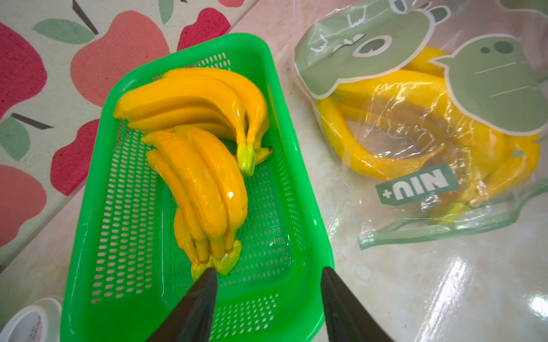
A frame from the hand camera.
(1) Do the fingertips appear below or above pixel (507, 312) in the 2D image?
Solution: above
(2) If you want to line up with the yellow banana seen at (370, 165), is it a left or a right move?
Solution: right
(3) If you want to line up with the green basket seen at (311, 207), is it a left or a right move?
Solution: right
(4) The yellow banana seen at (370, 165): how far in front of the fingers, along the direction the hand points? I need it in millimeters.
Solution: 151
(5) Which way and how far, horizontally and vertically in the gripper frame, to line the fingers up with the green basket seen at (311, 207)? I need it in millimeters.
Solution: 37 to the right and 23 down
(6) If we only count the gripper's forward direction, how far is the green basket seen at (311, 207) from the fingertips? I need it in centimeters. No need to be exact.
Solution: 8
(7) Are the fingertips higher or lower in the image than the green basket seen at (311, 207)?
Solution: lower
